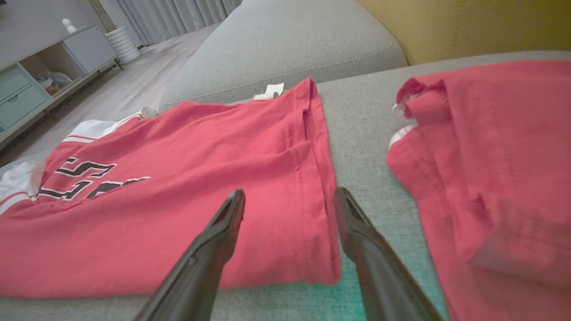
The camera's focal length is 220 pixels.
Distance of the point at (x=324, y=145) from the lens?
Its depth is about 173 mm.
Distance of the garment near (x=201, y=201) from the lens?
Its depth is about 156 mm.
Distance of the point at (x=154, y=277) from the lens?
Its depth is about 125 mm.
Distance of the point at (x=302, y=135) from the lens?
Its depth is about 176 mm.
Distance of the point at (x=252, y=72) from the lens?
Its depth is about 440 mm.
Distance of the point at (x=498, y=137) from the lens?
Its depth is about 87 mm.
